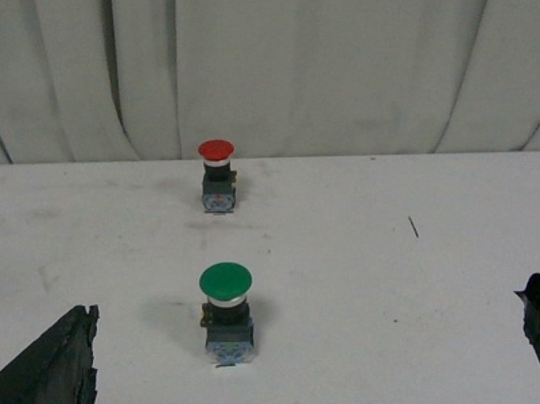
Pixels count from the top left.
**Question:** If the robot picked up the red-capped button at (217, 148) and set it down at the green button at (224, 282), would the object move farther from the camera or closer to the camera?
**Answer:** closer

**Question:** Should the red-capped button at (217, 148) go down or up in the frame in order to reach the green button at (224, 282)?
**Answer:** down

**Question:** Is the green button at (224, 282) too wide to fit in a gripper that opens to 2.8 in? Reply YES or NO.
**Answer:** NO

